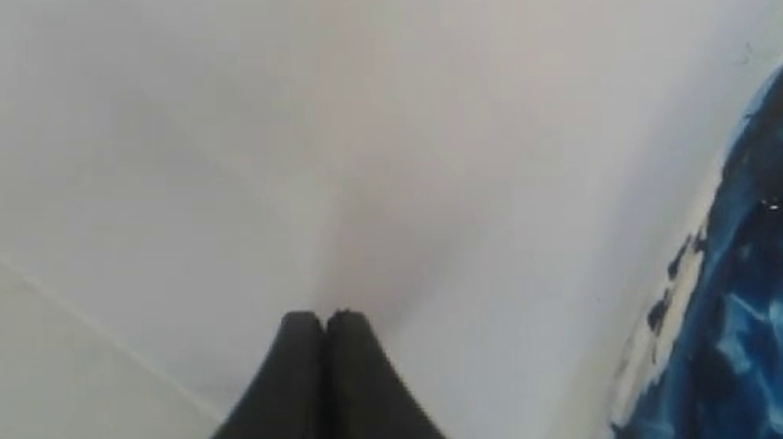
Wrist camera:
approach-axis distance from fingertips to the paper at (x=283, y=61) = 1.4 inches.
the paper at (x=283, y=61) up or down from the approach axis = Up.
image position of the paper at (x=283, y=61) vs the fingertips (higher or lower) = Higher.
